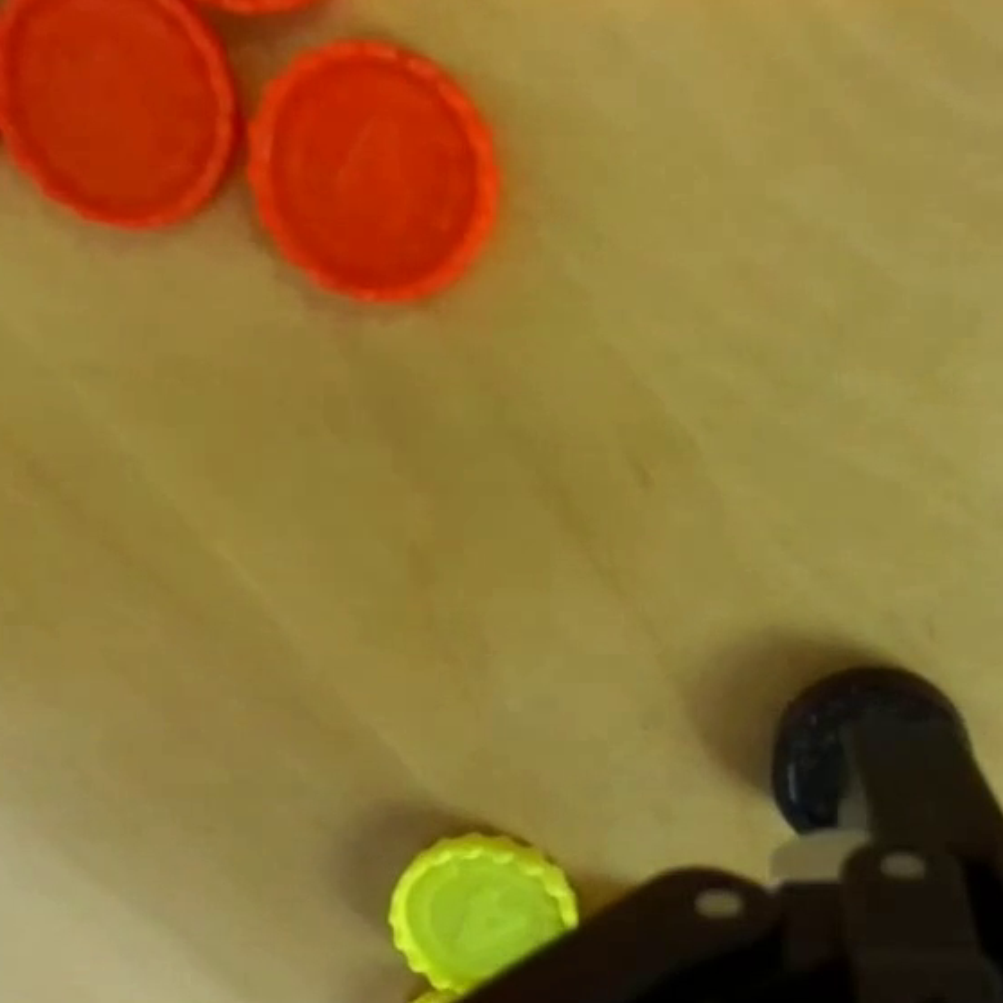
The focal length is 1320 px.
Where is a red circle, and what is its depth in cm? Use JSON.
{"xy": [372, 157], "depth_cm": 16.9}
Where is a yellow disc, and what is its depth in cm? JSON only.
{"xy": [486, 903], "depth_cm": 21.9}
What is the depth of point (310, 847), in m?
0.224
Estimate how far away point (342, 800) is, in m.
0.219
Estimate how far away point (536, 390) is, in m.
0.186
